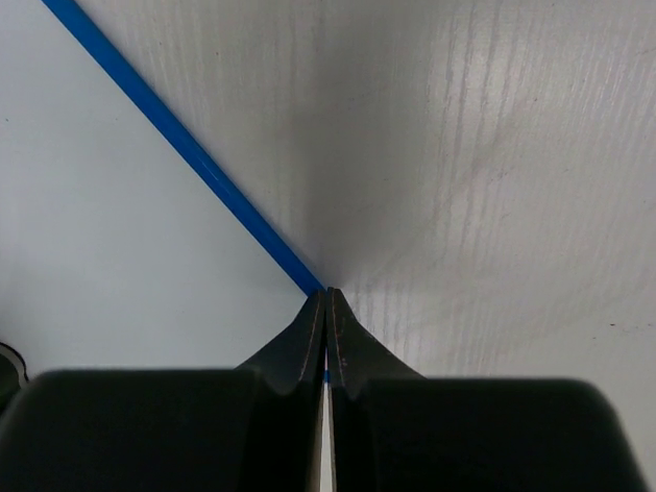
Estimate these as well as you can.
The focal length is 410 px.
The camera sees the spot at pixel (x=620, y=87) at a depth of 4.4 in.
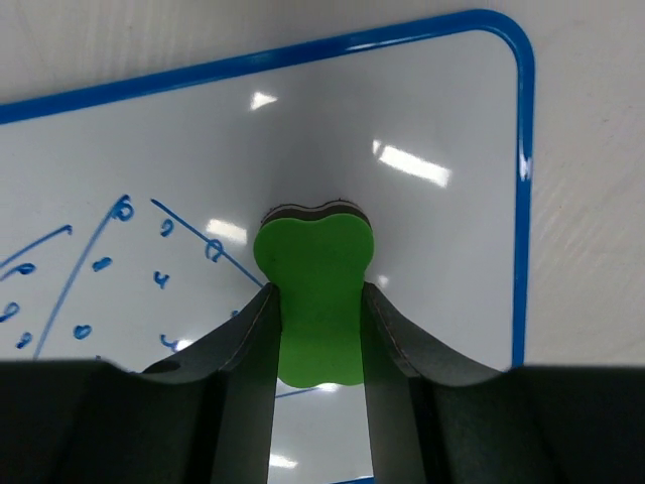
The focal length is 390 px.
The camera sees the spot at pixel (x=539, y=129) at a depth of 5.5 in.
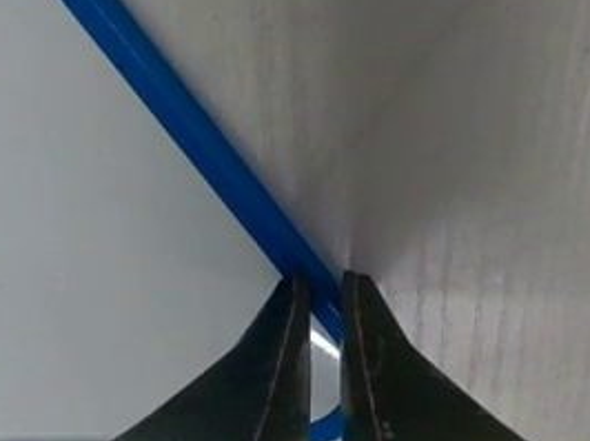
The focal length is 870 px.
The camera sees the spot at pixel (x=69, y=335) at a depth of 6.9 in.
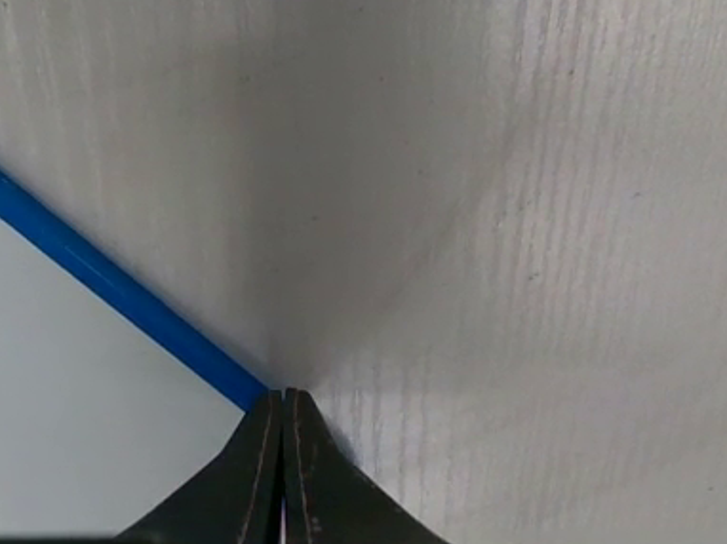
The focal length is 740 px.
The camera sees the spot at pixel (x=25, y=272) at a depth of 5.6 in.
